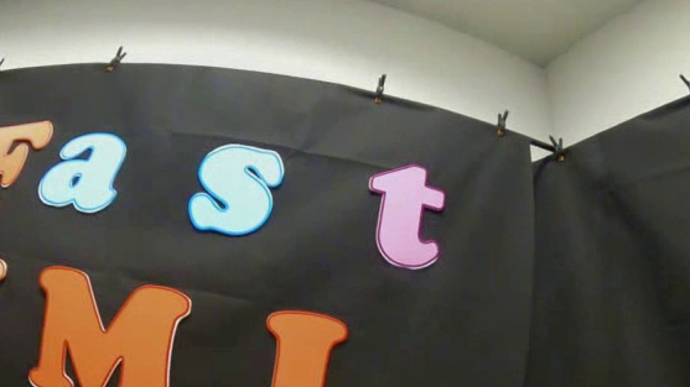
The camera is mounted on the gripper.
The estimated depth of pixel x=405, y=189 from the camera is 65.5 cm.
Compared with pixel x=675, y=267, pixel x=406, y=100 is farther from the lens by 31.6 cm.
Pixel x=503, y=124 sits 79.6 cm from the camera.
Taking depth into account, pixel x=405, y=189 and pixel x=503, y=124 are 32.3 cm apart.
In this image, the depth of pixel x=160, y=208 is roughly 57.1 cm.
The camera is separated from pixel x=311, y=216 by 60.3 cm.
